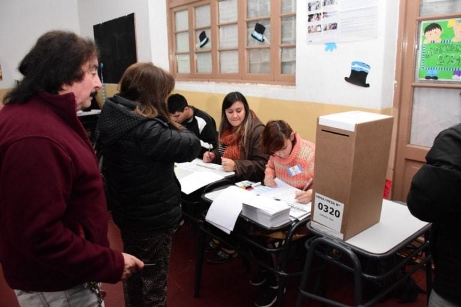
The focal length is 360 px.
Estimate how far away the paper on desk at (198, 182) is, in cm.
226.8
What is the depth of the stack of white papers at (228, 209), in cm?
174.9
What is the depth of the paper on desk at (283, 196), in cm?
190.5
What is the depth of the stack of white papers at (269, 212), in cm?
162.1
